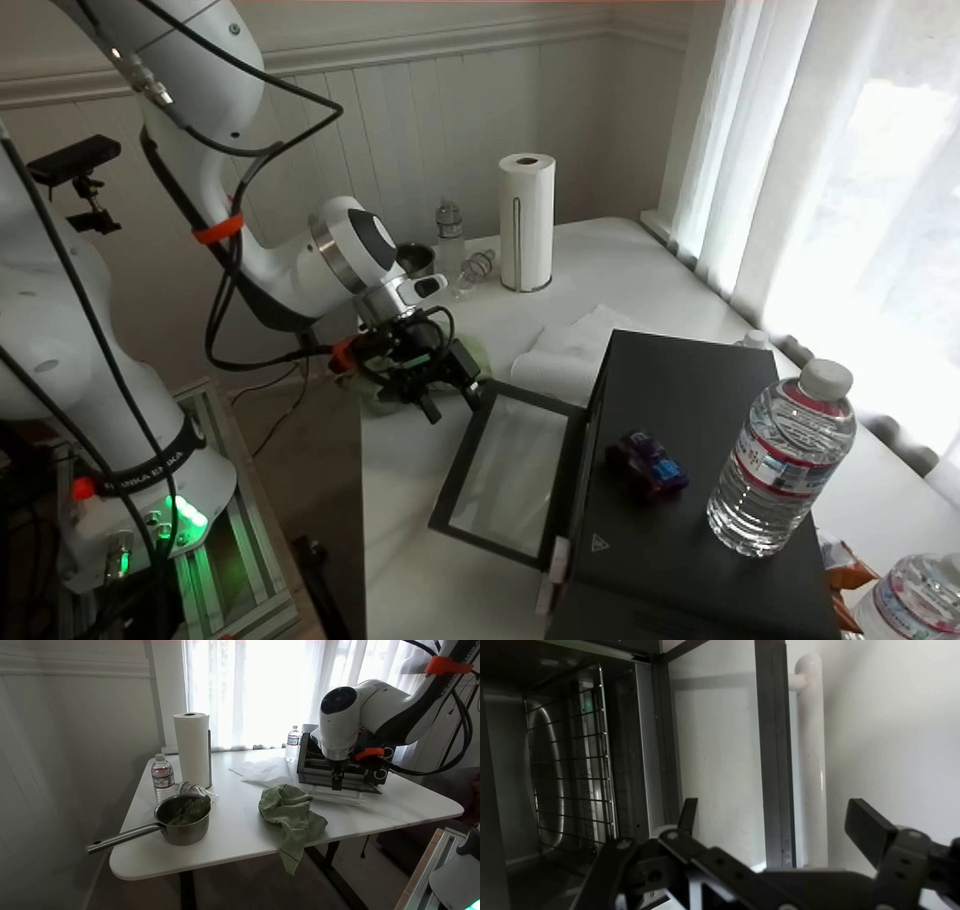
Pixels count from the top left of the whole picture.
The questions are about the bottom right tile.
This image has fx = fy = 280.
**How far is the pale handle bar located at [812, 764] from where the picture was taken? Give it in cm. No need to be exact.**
Around 22 cm.

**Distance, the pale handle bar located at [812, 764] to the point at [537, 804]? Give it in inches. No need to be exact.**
Around 17 in.

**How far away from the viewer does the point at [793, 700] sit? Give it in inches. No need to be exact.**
Around 9 in.

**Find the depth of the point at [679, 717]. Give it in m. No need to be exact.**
Around 0.34 m.

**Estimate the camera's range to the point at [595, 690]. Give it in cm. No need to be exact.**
Around 38 cm.

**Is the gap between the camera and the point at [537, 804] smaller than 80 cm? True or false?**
True.

